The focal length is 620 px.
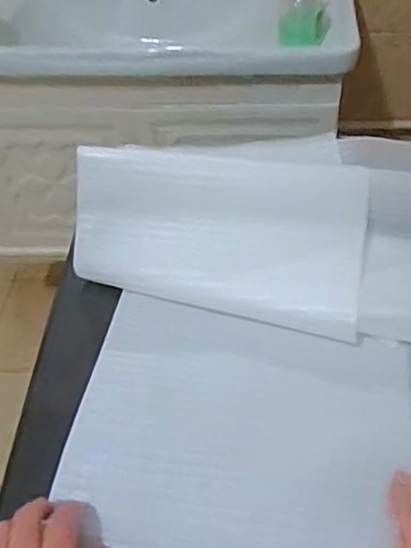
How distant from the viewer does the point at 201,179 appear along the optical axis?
2.068ft

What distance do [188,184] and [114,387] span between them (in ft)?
0.702

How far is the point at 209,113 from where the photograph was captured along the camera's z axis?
3.763ft

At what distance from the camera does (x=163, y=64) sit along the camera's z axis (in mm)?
1124

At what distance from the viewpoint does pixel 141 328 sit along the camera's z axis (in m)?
0.603

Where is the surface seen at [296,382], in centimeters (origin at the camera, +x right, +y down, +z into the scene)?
(8.5, 10.0, 56.3)

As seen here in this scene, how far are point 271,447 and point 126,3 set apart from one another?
1031 millimetres

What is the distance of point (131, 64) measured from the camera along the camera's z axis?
112.6 centimetres

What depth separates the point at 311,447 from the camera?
20.70 inches

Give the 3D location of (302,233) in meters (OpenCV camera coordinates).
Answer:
(0.098, -0.041, 0.611)

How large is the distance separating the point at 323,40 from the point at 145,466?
2.740 ft

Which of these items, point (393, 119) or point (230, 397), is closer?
point (230, 397)

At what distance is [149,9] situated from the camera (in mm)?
1260

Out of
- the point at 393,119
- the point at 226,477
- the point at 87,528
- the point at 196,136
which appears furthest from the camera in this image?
the point at 393,119

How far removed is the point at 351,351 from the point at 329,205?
0.475ft

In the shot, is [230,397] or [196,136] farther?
[196,136]

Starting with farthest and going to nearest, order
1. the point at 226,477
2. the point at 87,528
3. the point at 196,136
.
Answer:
1. the point at 196,136
2. the point at 226,477
3. the point at 87,528

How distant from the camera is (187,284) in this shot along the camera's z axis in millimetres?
630

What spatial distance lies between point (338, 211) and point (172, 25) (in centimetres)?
82.5

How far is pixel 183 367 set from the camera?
581 millimetres

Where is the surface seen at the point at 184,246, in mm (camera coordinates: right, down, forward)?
(-20, -29, 634)

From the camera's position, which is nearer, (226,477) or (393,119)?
(226,477)

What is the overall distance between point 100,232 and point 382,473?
13.67 inches
